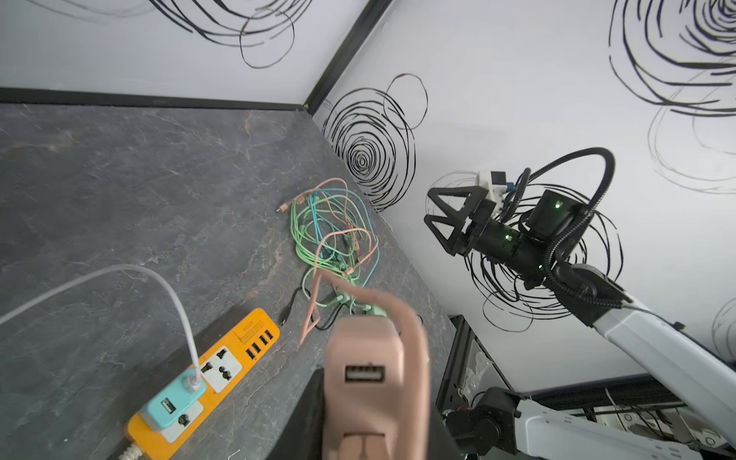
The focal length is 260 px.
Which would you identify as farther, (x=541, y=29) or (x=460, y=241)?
(x=541, y=29)

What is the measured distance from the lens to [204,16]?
0.404 m

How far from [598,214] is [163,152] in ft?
2.651

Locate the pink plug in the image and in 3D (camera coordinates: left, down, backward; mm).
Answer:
(370, 370), at (-1, 39, -78)

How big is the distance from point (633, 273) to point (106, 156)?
0.939 m

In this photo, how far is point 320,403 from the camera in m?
0.074

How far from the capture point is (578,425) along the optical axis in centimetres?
36.6

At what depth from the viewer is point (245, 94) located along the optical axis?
1.888 ft

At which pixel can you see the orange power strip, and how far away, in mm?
[222,358], 294 mm

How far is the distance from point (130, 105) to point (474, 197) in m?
0.546

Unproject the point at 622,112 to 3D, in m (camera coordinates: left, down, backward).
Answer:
(-0.472, -0.209, -0.472)

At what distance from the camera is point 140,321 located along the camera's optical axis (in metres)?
0.284

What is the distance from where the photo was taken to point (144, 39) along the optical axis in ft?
1.234

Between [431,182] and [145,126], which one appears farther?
[431,182]

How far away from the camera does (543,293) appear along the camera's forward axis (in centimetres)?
63.1

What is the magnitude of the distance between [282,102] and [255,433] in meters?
0.669

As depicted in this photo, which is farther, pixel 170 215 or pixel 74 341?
pixel 170 215

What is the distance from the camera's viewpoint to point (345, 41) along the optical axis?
64.5 cm

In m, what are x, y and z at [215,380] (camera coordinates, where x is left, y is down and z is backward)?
(0.164, 0.149, -0.280)
